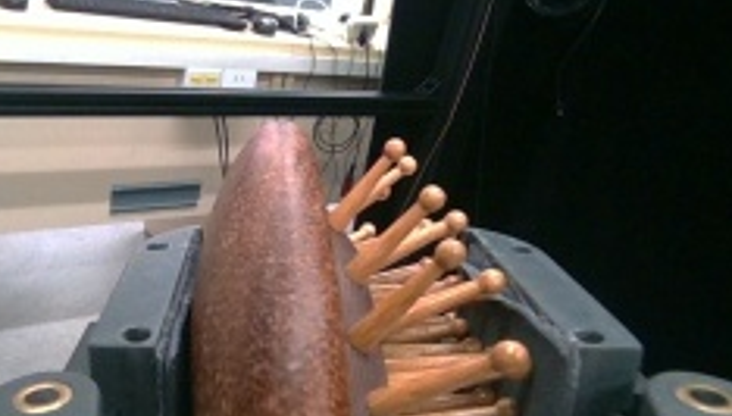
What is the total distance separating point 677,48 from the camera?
1254 mm

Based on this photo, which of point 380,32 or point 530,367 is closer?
point 530,367

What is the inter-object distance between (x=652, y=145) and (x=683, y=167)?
68mm

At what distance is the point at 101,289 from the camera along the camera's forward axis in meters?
1.747

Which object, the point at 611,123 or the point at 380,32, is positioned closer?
the point at 611,123

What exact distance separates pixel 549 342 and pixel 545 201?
1.457m

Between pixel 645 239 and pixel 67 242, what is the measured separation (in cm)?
151.2

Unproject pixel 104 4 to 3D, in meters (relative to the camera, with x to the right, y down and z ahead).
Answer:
(-0.547, -0.426, 1.375)

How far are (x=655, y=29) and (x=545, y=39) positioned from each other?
196mm

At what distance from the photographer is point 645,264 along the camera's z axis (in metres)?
1.333

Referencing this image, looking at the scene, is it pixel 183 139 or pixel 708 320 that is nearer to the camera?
pixel 708 320

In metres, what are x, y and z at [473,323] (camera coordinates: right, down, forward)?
(0.015, 0.016, 0.098)

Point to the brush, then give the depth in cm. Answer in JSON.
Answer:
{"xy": [289, 398], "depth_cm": 6.7}

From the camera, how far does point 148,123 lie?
54.21 inches

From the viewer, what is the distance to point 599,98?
1.384 m

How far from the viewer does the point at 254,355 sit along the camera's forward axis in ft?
0.232

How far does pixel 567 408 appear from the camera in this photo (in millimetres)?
81

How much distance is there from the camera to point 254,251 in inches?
3.17
